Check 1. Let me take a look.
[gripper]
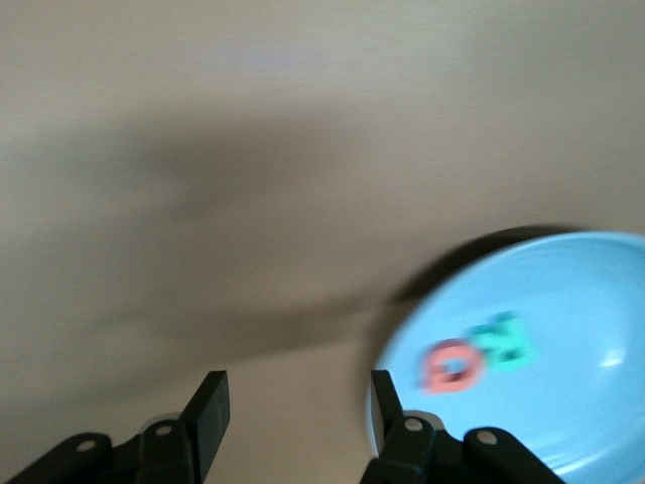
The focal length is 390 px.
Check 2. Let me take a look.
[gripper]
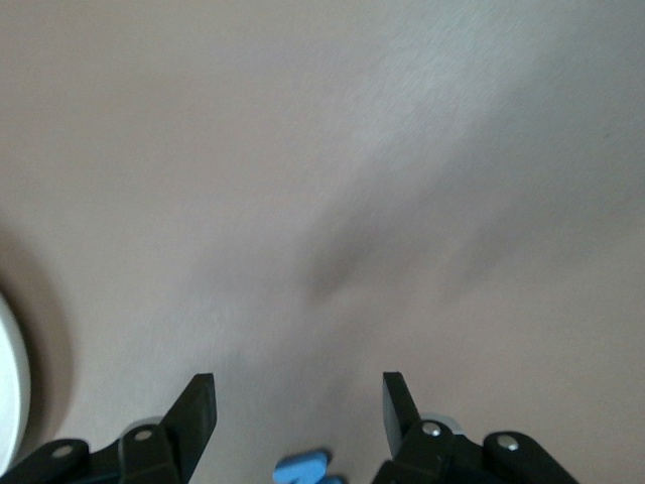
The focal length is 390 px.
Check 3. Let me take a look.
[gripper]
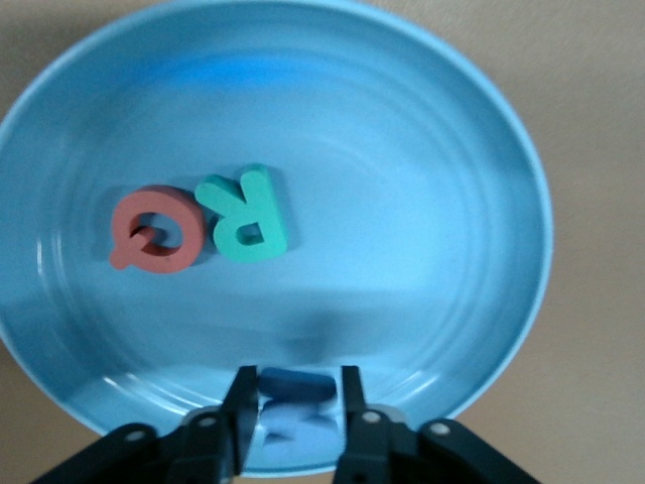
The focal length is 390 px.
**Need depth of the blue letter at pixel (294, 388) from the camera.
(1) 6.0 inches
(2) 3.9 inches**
1

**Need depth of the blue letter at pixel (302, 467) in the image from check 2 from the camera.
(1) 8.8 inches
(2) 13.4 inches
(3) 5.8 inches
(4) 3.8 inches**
1

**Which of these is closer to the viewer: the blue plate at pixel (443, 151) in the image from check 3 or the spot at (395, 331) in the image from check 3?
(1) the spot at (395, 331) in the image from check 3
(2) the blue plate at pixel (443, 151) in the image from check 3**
2

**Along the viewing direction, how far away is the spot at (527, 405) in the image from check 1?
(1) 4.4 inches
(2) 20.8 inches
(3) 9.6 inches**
3

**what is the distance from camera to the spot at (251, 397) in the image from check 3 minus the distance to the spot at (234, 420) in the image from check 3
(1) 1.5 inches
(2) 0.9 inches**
2

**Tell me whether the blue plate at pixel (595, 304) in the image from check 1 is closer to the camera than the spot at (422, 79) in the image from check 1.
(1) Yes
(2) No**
2

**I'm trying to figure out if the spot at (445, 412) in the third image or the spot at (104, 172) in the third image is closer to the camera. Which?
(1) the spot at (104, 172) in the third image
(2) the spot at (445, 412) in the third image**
1

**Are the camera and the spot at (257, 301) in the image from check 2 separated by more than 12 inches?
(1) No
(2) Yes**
1

